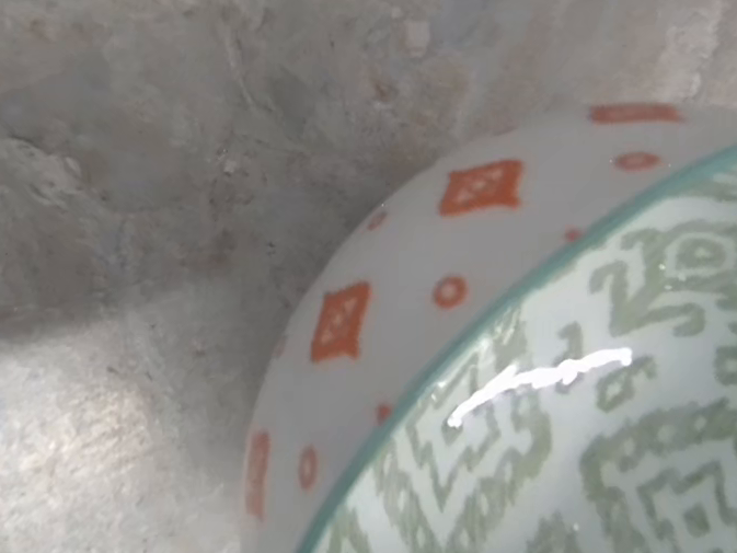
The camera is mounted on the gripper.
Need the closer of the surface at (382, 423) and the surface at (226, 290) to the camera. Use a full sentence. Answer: Of the surface at (226, 290) and the surface at (382, 423), the one nearer the lens is the surface at (382, 423).
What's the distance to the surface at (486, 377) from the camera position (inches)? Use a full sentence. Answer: The photo places the surface at (486, 377) at a depth of 5.9 inches.
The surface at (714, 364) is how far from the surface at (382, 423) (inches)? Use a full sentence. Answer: The real-world distance between the surface at (382, 423) and the surface at (714, 364) is approximately 4.0 inches.
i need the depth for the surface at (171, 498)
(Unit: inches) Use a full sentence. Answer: From the viewpoint of this photo, the surface at (171, 498) is 5.8 inches away.
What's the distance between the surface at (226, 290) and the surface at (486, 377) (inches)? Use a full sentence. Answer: The surface at (226, 290) and the surface at (486, 377) sit about 2.1 inches from each other.
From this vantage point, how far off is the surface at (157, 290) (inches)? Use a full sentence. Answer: Relative to the camera, the surface at (157, 290) sits at a depth of 5.2 inches.
